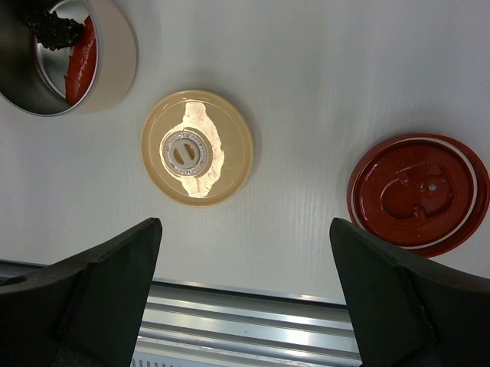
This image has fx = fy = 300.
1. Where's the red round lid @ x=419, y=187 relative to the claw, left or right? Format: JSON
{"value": "right"}
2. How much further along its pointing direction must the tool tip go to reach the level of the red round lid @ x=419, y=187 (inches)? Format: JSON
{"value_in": 3.6}
